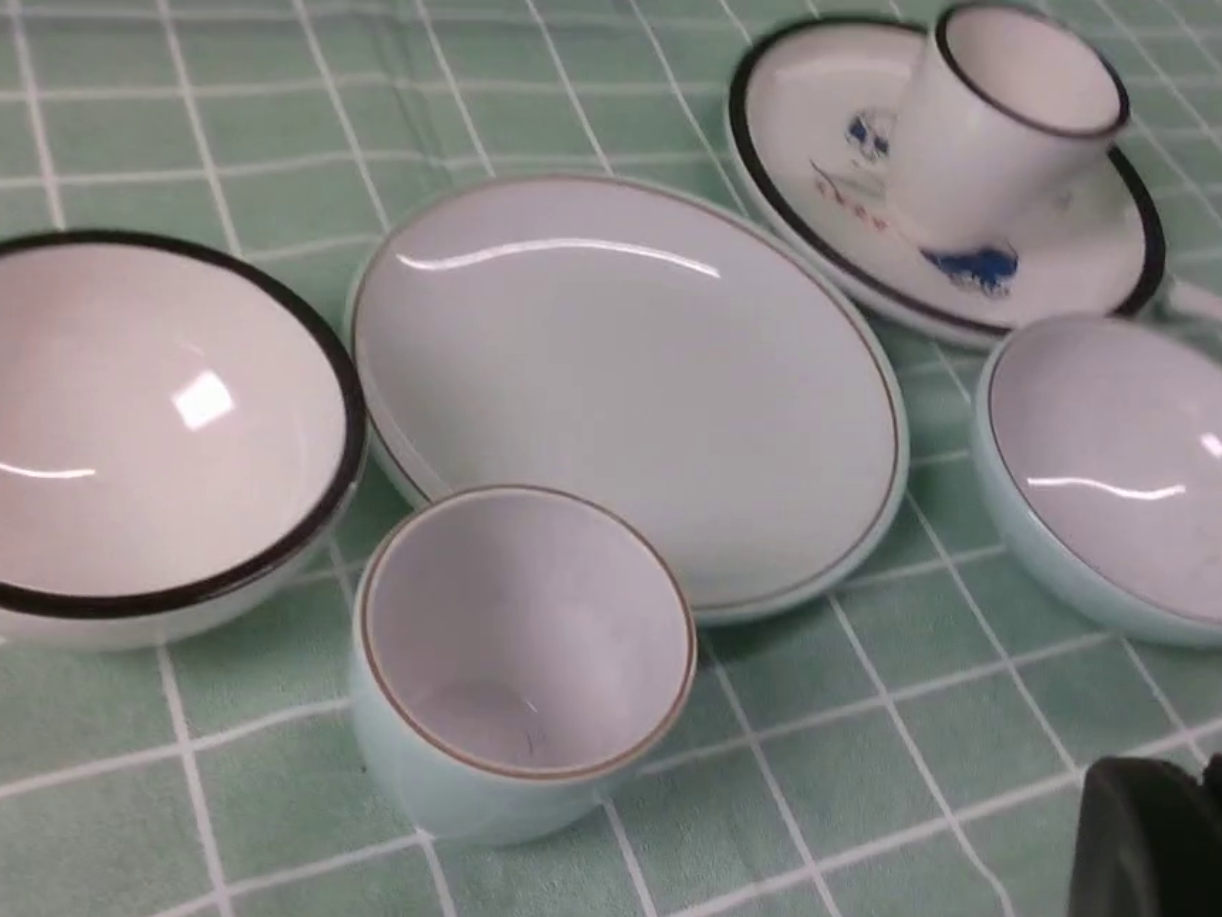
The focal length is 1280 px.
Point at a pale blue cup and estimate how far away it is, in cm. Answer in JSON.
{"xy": [523, 637], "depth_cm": 32.2}
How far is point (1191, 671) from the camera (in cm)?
42.5
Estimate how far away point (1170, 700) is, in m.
0.415
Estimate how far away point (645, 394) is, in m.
0.412
